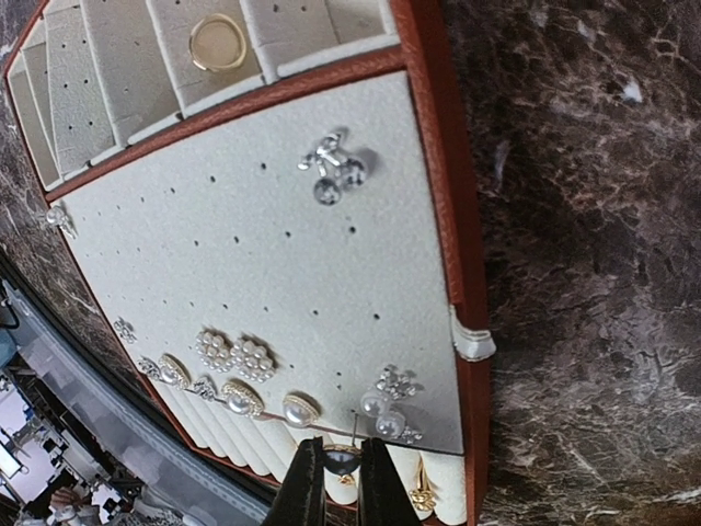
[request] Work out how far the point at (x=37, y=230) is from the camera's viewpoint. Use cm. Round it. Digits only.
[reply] 20
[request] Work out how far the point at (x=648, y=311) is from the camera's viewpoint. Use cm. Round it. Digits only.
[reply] 7
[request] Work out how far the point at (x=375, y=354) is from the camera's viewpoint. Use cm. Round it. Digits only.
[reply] 8
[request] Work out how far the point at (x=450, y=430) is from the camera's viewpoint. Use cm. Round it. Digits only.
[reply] 8
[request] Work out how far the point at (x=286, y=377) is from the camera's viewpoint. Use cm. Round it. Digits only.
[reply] 10
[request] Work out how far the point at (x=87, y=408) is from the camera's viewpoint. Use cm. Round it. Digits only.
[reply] 44
